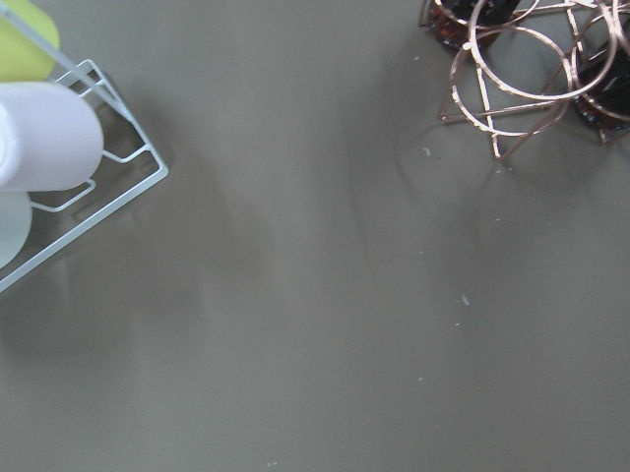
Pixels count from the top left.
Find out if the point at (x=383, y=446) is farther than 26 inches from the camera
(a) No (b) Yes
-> a
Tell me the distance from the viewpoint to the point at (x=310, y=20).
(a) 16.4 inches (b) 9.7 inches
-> a
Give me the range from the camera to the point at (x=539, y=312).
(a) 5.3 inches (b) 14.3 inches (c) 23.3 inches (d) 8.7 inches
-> b
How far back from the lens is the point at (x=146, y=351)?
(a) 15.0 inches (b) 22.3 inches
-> a
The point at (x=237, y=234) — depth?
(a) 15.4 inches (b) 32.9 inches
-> a
